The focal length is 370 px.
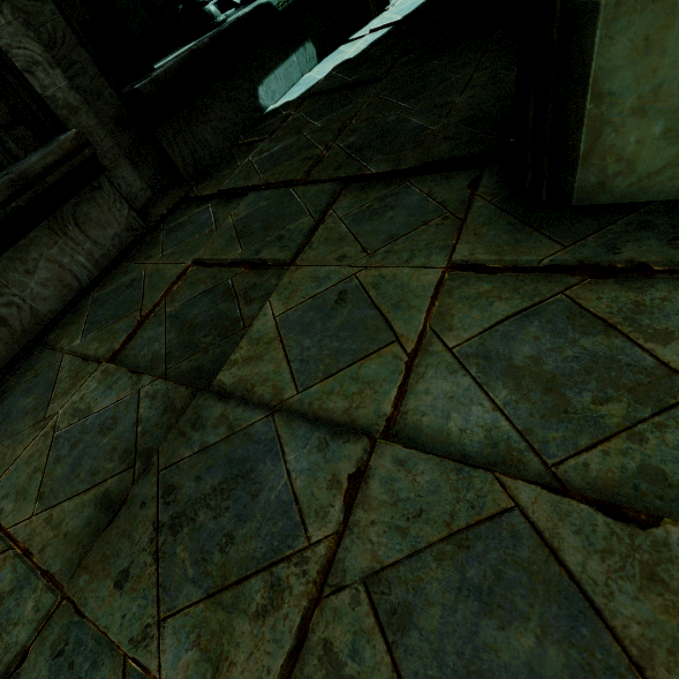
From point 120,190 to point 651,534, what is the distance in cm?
336

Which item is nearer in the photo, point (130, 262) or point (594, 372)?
point (594, 372)

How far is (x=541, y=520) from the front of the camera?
875 millimetres

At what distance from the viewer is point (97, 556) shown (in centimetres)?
116

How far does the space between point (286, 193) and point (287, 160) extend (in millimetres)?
407

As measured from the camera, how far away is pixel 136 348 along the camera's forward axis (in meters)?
1.96

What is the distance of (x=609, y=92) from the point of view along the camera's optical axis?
119 centimetres

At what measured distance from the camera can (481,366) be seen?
122 cm

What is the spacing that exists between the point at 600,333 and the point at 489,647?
0.91m

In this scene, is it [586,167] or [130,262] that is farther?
[130,262]

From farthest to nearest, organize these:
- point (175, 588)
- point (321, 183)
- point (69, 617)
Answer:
point (321, 183), point (69, 617), point (175, 588)

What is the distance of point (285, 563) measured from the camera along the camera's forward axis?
3.18 ft

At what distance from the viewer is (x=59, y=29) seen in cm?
230

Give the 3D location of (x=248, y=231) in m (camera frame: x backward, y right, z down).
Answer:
(-2.29, -0.57, -0.67)

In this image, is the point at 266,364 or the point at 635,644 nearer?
the point at 635,644

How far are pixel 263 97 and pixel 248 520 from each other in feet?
13.1

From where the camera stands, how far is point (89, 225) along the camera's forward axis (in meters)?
2.47

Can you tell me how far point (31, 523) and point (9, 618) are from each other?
327mm

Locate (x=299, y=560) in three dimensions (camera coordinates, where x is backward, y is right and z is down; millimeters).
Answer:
(-961, -108, 585)

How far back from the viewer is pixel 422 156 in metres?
2.11

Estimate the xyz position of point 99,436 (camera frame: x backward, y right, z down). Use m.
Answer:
(-1.56, -1.05, 0.42)

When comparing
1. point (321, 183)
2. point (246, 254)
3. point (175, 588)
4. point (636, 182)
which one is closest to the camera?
point (175, 588)

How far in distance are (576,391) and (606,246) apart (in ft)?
1.90
